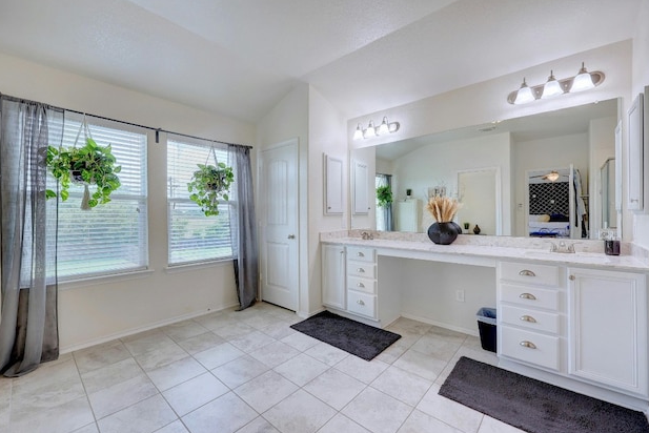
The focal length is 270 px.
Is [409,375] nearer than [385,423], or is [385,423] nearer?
[385,423]

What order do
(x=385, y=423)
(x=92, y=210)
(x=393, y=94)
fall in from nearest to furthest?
(x=385, y=423) → (x=92, y=210) → (x=393, y=94)

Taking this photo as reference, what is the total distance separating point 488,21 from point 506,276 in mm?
1909

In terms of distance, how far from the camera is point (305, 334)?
108 inches

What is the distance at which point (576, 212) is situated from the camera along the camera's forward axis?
2.24m

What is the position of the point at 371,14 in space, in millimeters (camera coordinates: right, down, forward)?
(369, -1579, 2124)

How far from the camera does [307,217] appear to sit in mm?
3132

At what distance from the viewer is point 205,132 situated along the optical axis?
3279mm

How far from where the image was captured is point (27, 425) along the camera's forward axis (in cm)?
157

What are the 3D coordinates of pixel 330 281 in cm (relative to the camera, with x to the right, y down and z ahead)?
(7, 76, 320)

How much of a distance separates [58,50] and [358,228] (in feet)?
10.9

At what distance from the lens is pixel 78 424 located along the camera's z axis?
1.58 m

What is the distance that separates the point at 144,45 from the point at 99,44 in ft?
1.07

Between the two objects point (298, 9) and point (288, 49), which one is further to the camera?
point (288, 49)

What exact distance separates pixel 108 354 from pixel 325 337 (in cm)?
189

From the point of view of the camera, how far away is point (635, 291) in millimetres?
1589

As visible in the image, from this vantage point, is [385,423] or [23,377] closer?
[385,423]

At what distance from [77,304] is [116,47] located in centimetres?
226

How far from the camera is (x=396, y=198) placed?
3.23 m

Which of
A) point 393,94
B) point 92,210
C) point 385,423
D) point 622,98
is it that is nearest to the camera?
point 385,423

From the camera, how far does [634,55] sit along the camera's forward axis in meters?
1.90

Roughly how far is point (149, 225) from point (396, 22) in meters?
3.00

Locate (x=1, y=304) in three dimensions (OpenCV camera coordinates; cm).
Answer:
(-250, 68, 210)
